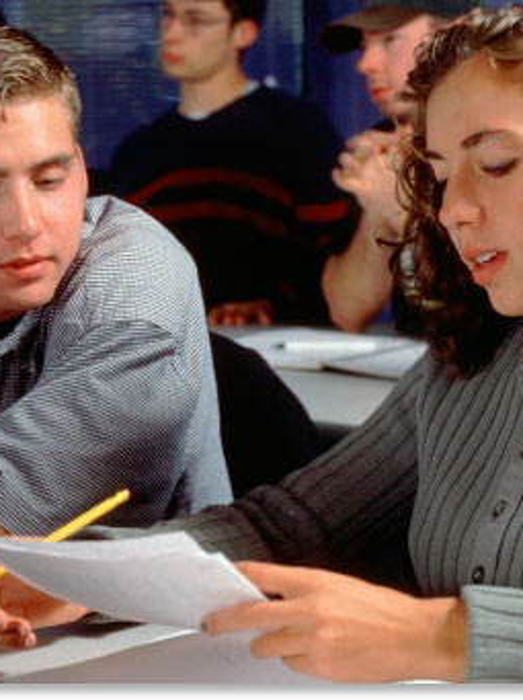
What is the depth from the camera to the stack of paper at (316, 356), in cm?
225.3
